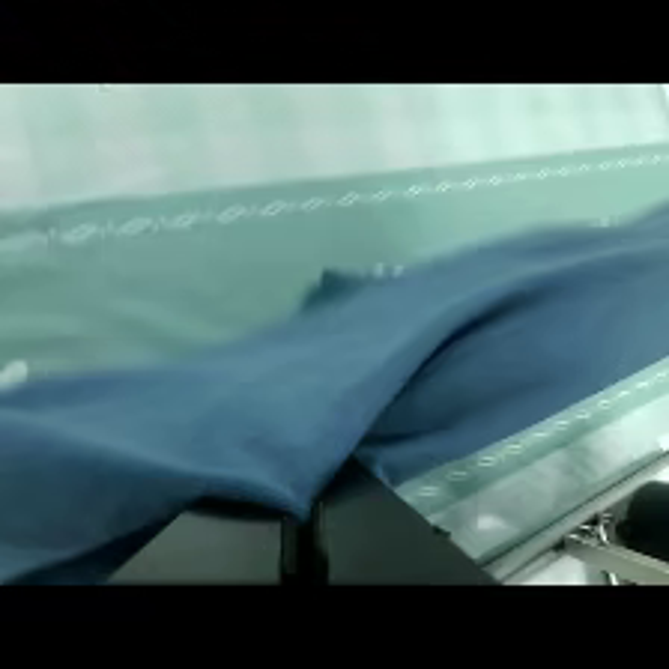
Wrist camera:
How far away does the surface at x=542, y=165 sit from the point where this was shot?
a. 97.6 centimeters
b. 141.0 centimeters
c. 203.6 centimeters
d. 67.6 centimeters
d.
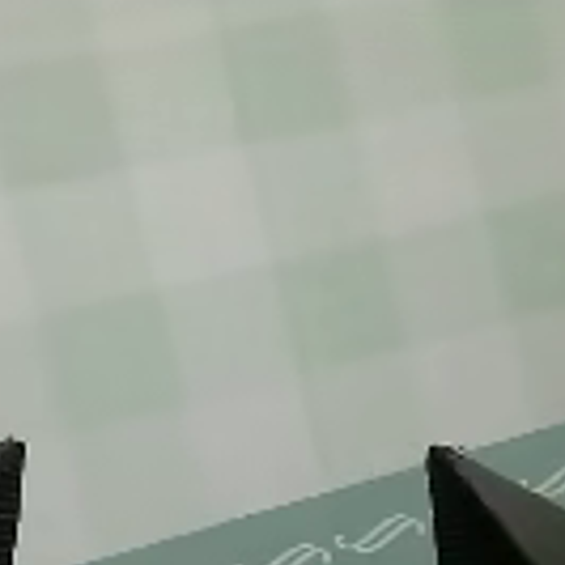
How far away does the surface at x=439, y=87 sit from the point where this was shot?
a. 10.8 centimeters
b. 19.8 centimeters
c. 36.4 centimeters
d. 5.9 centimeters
c.
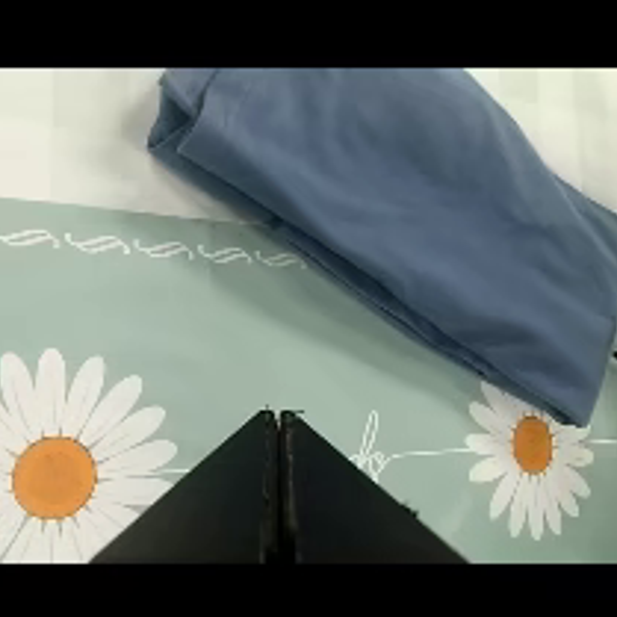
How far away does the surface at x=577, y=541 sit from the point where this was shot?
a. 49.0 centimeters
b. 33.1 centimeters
a.
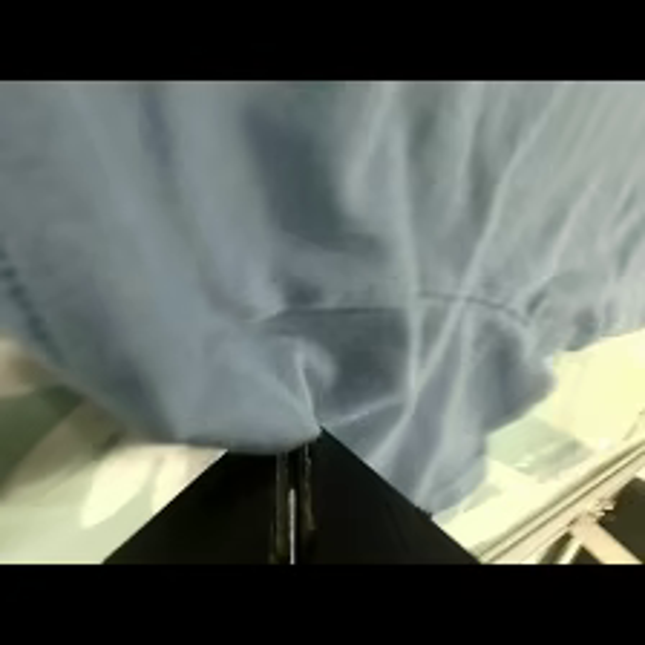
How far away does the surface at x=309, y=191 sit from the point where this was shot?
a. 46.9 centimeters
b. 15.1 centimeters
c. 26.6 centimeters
b.
